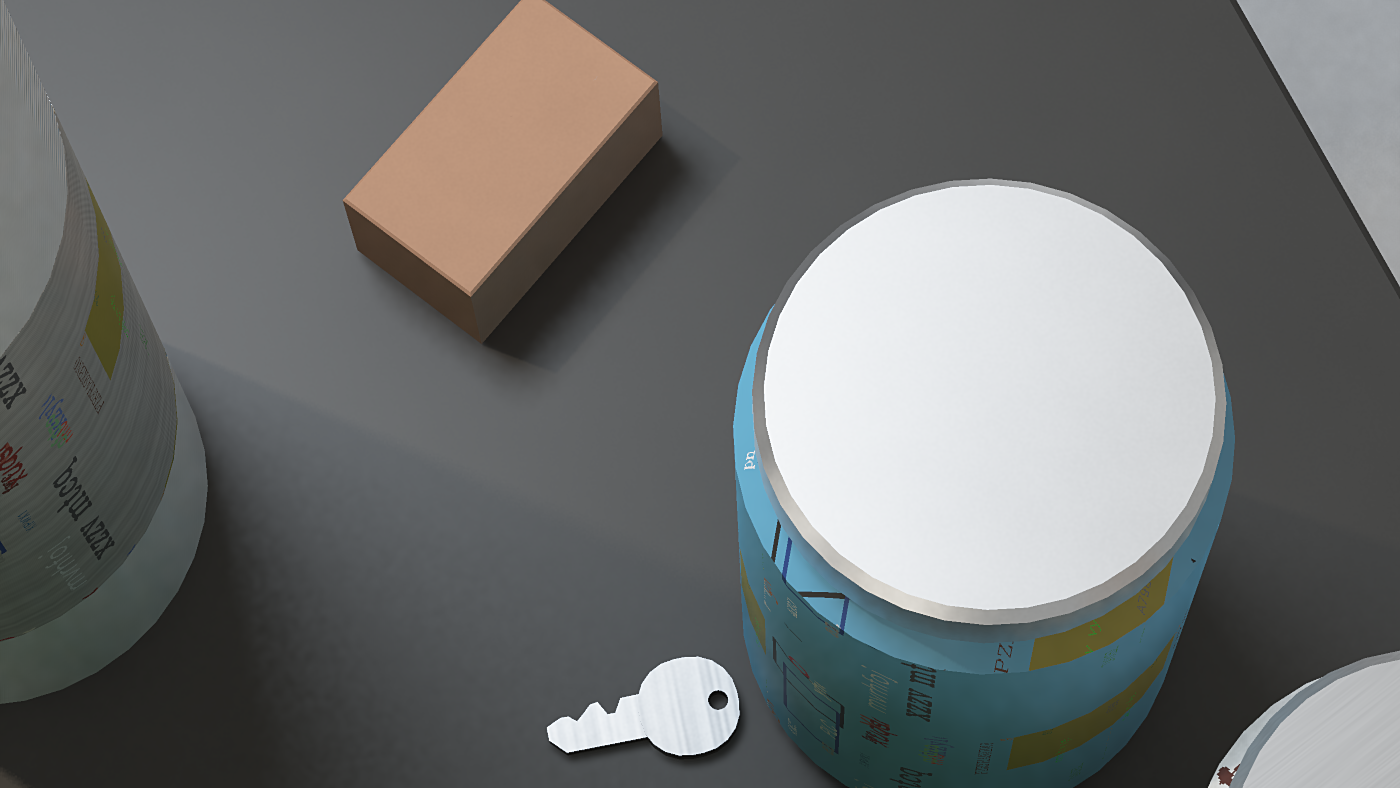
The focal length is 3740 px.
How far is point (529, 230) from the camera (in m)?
0.746
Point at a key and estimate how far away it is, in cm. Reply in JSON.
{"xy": [660, 714], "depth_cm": 73.7}
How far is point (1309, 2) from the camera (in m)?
1.600
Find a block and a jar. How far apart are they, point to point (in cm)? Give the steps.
Block: pixel (505, 166), depth ~ 75.0 cm
Jar: pixel (976, 487), depth ~ 61.6 cm
Difference in the image plane ~ 10.4 cm
Depth difference = 75.0 - 61.6 = 13.4 cm
Distance = sqrt(difference in the image plane**2 + depth difference**2) = sqrt(10.4**2 + 13.4**2) = 17.0 cm
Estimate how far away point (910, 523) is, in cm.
61.4
